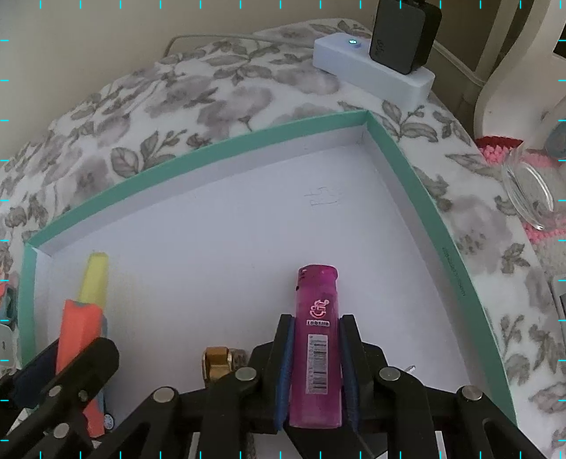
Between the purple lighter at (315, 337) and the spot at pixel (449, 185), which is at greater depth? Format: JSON {"result": "spot at pixel (449, 185)"}
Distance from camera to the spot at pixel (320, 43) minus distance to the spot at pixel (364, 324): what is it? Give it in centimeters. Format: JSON {"result_cm": 8.6}
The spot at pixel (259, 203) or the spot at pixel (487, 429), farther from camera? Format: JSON {"result": "spot at pixel (259, 203)"}
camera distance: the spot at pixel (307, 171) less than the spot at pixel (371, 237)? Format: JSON {"result": false}
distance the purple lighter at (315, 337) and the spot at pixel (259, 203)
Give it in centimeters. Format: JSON {"result_cm": 9.3}
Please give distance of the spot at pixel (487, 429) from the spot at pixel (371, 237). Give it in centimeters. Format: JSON {"result_cm": 12.2}
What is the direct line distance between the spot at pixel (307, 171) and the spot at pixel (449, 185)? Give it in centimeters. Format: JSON {"result_cm": 10.3}
